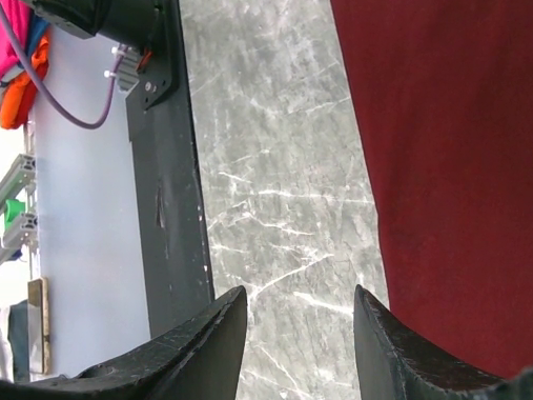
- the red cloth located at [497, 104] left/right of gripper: right
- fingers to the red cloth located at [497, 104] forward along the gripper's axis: 13.1 cm
